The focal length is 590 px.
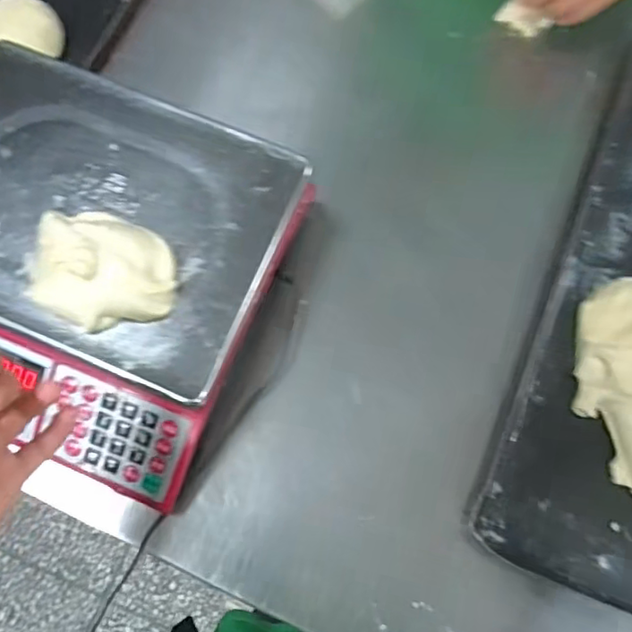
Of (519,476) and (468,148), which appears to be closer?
(519,476)

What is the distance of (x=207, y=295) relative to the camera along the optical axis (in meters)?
0.45

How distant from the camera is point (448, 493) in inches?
20.56

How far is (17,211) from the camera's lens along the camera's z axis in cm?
46.9

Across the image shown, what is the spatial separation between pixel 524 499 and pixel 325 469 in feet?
0.57

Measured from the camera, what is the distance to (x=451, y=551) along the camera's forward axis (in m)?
0.50

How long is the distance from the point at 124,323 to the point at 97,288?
0.116 feet

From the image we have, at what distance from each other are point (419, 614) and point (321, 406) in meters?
0.20

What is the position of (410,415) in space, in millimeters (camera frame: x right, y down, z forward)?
(84, 94, 543)

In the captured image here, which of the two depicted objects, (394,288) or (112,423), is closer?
(112,423)

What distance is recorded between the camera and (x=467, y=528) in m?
0.51

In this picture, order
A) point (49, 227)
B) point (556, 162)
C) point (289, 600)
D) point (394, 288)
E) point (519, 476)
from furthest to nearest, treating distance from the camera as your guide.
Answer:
point (556, 162), point (394, 288), point (519, 476), point (289, 600), point (49, 227)

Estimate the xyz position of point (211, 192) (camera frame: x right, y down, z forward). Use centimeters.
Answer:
(-8.6, -9.6, 48.5)

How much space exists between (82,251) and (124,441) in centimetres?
15.5

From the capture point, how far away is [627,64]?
2.307ft

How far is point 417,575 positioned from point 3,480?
35.3 cm

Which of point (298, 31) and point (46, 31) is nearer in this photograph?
point (46, 31)

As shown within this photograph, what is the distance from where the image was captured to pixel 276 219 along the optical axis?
48.4cm

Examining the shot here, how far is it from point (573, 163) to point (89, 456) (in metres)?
0.55

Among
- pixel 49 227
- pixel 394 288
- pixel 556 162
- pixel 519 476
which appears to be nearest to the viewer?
pixel 49 227

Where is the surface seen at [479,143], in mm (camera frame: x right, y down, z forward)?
(163, -171, 656)

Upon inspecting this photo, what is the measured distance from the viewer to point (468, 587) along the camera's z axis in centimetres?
49.7

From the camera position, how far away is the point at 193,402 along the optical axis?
430mm
